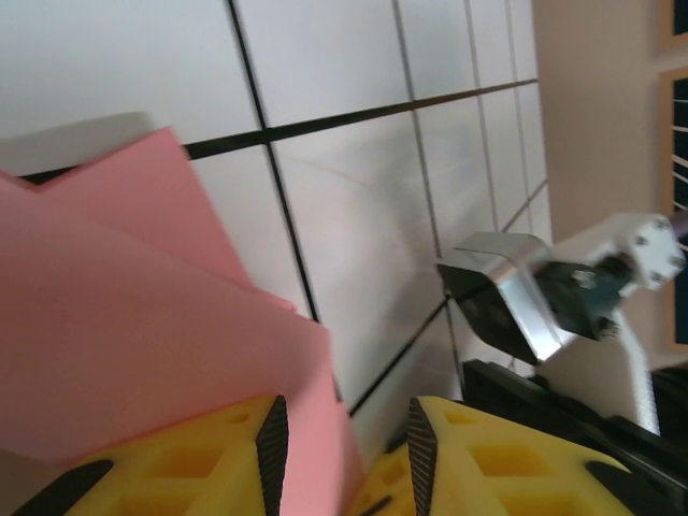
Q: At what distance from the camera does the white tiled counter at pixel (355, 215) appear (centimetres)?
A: 15.8
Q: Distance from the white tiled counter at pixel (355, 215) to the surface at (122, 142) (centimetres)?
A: 8.7
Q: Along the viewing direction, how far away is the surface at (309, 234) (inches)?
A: 5.4
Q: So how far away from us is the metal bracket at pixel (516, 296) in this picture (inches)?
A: 5.4
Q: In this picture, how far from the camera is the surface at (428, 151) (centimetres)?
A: 21.1
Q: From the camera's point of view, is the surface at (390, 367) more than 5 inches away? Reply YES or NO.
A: YES
